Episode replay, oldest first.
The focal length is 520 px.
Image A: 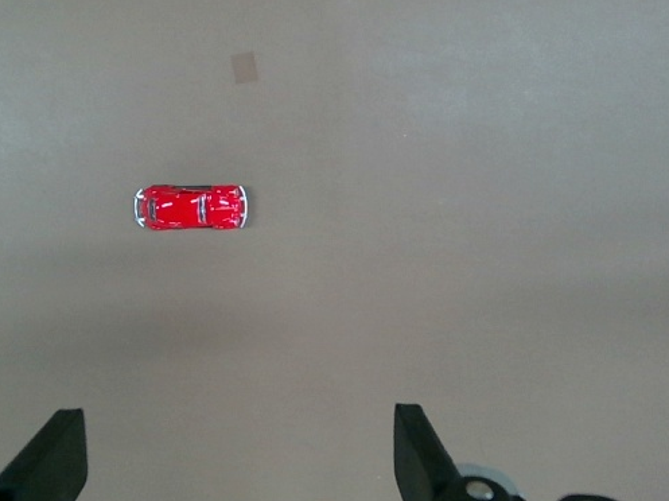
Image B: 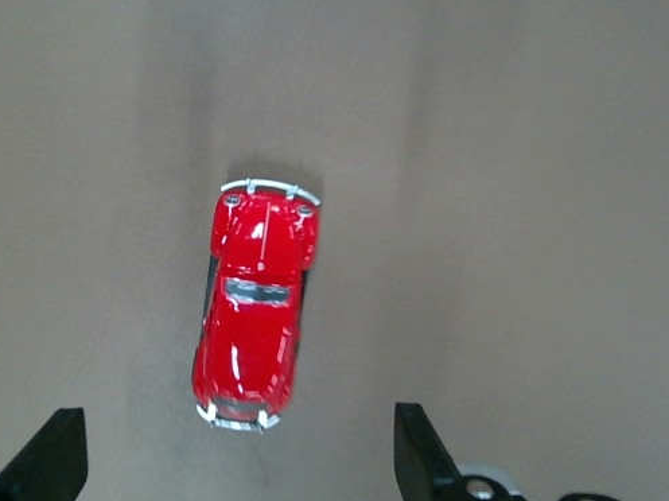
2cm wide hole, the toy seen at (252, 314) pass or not no
